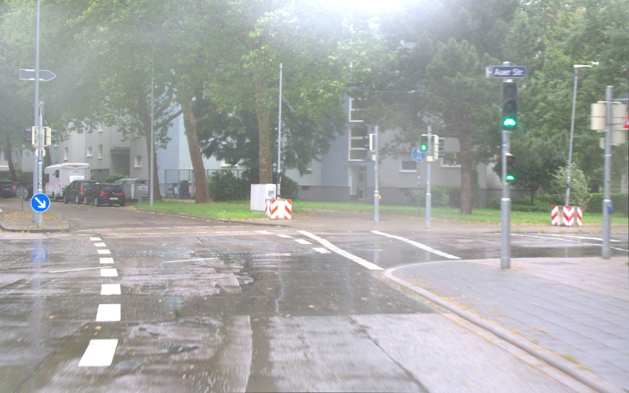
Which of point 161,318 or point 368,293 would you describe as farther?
point 368,293

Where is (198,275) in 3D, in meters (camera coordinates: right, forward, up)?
(-1.80, 17.73, -1.31)

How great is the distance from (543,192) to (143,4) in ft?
119

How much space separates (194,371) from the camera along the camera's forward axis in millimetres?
8978

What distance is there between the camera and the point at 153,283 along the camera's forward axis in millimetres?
16662

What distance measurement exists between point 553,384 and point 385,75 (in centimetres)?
3994

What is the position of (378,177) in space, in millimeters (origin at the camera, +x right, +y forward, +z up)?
(4644, 79250, 1035)

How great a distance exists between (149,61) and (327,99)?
744 centimetres

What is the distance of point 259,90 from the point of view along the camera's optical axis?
5048 centimetres

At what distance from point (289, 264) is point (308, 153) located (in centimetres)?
2877

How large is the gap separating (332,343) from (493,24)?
126ft

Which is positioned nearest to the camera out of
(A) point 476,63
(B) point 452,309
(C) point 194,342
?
(C) point 194,342

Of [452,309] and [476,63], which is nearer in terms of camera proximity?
[452,309]

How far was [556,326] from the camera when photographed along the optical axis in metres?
11.6

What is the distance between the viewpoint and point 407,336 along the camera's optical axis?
1114 cm

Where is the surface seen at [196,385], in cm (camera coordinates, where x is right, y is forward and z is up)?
(-87, 838, -143)

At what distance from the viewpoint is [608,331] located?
1109cm

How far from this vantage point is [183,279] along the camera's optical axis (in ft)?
54.8

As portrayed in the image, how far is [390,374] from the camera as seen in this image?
908 centimetres

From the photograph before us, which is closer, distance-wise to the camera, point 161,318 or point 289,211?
point 161,318

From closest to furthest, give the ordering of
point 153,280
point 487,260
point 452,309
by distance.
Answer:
1. point 452,309
2. point 153,280
3. point 487,260

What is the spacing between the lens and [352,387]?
27.7 ft

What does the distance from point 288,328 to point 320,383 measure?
10.3ft
